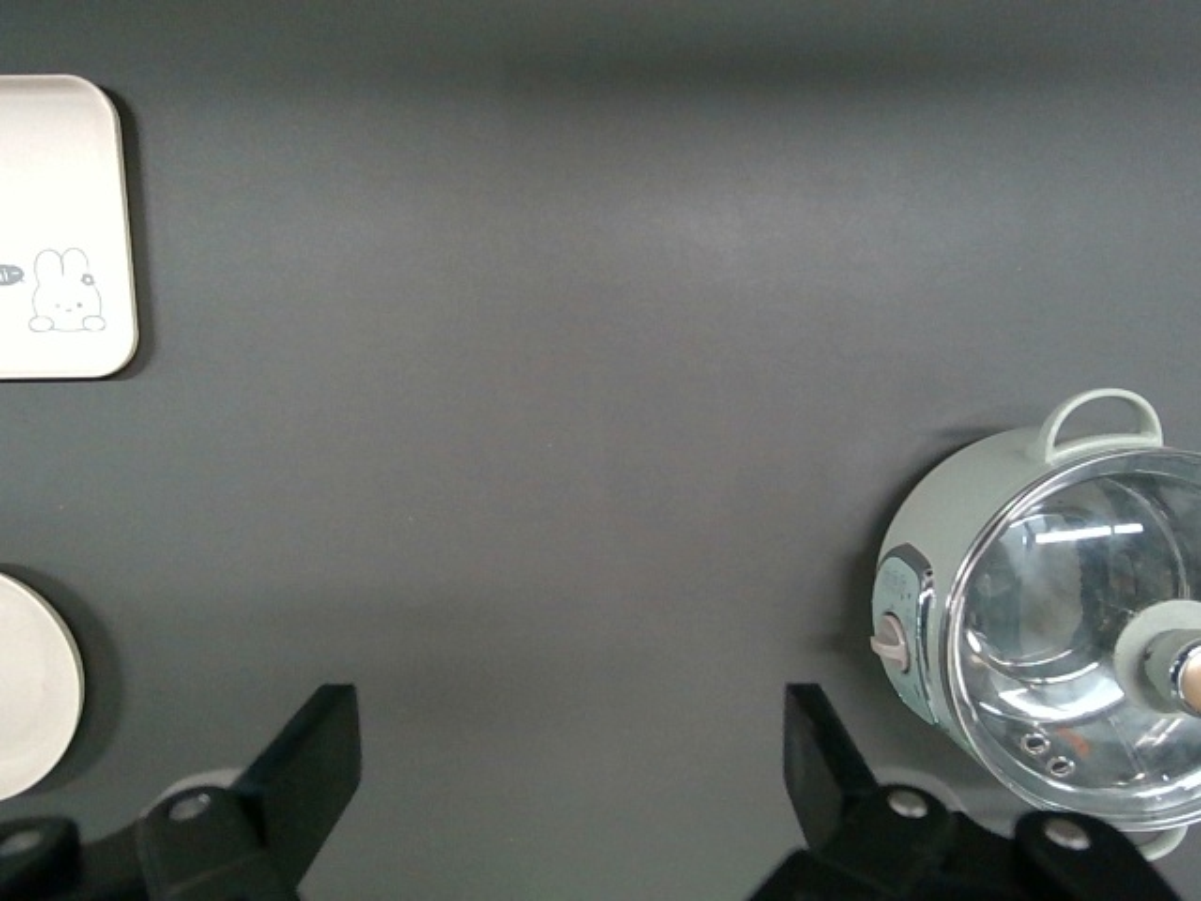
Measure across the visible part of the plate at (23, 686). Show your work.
True span ≈ 15.1 cm
Edges: (42, 597), (42, 778)
Span in the image = 778 - 597 = 181 px
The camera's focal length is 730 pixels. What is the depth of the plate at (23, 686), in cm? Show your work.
Depth = focal length * true span / span in the image = 730 * 15.1 / 181 = 60.9 cm
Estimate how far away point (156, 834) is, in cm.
10.2
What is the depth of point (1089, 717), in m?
0.48
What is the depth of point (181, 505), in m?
0.58
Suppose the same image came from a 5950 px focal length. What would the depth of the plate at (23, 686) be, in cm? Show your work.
Depth = focal length * true span / span in the image = 5950 * 15.1 / 181 = 496.4 cm
